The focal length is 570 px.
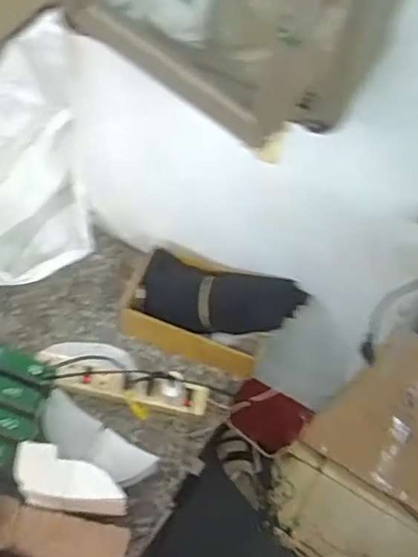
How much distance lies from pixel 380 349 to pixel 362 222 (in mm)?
1096

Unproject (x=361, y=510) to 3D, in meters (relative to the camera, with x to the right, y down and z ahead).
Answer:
(0.441, 0.672, 1.690)

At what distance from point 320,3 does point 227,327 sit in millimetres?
688

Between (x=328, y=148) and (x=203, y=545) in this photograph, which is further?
(x=203, y=545)

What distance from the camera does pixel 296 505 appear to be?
1666 millimetres

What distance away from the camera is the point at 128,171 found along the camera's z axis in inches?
44.10

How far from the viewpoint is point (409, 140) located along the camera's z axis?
0.731m

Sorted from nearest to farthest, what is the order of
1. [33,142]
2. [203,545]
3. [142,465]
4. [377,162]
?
[377,162], [142,465], [33,142], [203,545]

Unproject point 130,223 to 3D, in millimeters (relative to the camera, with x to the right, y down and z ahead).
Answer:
(-163, -114, 1176)

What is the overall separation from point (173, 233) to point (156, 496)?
0.493m

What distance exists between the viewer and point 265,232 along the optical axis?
40.57 inches

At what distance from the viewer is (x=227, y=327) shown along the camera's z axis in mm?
1013

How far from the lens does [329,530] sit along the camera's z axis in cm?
165.8

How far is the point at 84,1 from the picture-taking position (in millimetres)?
527

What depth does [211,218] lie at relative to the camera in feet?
3.571

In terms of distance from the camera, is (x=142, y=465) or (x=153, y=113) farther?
(x=153, y=113)

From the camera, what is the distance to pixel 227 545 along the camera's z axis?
5.144 ft

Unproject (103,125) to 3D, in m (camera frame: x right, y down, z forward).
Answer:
(-0.204, -0.295, 1.090)

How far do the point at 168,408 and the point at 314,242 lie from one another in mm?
370

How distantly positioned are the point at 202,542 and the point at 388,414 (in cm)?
72.4

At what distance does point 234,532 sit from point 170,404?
0.807 metres

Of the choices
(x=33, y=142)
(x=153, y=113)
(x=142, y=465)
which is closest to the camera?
(x=142, y=465)
